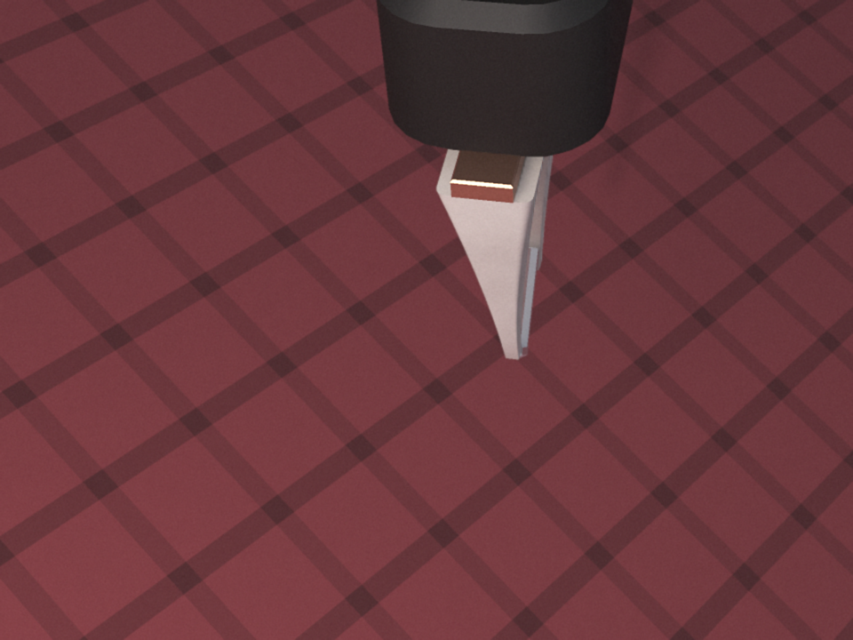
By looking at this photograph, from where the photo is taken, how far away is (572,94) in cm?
37.4

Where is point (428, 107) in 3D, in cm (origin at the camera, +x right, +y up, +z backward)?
(0.1, 5.2, -38.2)

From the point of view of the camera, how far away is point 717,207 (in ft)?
2.384

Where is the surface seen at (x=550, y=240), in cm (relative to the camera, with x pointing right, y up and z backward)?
(5.3, 3.4, -67.9)

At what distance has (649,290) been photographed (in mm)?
681

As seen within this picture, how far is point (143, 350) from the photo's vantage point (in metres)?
0.577

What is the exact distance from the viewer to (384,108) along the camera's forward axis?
2.268 feet

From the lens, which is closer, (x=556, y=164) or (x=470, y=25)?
(x=470, y=25)

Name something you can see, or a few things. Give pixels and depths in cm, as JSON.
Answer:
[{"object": "hex key", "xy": [528, 298], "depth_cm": 49.2}]

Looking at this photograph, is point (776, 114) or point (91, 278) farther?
point (776, 114)

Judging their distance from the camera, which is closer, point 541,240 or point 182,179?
point 541,240

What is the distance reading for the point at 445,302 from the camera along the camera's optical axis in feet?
2.095

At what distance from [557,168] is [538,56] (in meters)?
0.344

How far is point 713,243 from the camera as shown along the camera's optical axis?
0.712 metres

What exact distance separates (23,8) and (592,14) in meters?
0.363

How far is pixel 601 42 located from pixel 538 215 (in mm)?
119

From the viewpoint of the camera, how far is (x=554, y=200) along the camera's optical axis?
69.4 centimetres

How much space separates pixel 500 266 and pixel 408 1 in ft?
0.283
